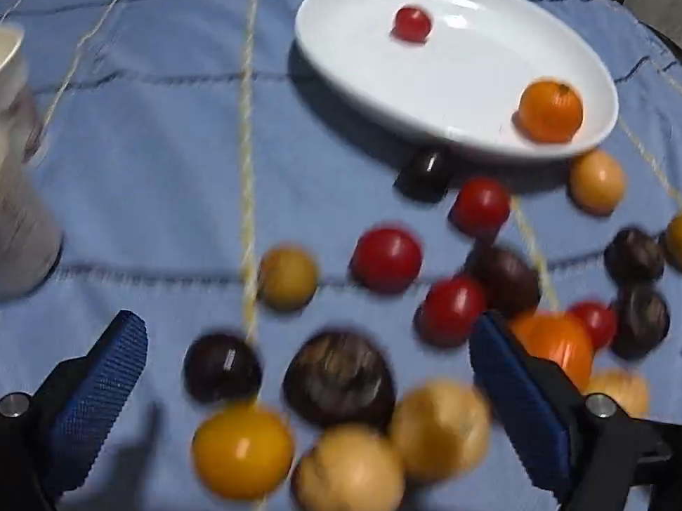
**Question:** Quick one: is the red tomato at pixel (389, 256) under 5.7 centimeters wide? (Y/N)
**Answer:** Y

**Question:** i need the depth for the white plate
**Answer:** About 30.0 centimeters

**Question:** what is distance between the white plate at pixel (455, 88) and the red tomato at pixel (389, 256)
**Answer:** About 17.1 centimeters

**Question:** Estimate depth: the red tomato at pixel (389, 256).
**Answer:** About 18.9 centimeters

